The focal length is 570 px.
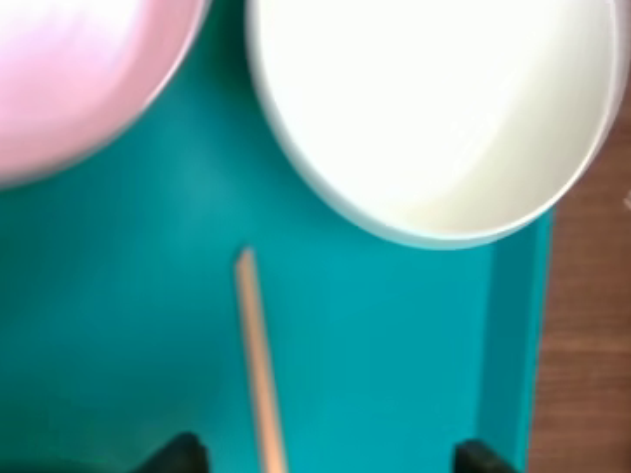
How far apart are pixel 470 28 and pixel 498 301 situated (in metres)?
0.103

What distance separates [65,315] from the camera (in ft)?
0.583

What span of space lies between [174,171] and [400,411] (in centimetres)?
12.3

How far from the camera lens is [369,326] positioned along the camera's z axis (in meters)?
0.209

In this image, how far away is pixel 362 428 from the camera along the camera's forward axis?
0.694 ft

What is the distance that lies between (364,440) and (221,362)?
6.4 cm

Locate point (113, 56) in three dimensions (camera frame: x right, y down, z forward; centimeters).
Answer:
(-6.0, -5.4, 17.3)

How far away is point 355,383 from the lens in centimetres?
20.9

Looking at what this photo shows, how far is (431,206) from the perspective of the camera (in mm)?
185

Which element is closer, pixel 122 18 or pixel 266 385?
pixel 122 18

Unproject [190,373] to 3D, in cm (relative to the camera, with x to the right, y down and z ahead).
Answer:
(-4.2, 4.6, 19.1)

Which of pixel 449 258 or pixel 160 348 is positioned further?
pixel 449 258

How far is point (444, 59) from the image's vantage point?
20.2 centimetres

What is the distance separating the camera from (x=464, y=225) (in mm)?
169

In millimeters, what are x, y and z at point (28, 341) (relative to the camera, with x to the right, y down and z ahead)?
(-89, 33, 175)

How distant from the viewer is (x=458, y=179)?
0.198m

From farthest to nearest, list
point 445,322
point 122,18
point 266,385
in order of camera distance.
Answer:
point 445,322 > point 266,385 > point 122,18

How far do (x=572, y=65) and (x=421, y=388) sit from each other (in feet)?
0.417

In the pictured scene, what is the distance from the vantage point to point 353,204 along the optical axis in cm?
14.7

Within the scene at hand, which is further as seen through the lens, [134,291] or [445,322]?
[445,322]

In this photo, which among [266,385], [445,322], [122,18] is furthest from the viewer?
[445,322]

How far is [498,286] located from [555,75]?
0.082 m

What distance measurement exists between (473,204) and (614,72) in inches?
2.29
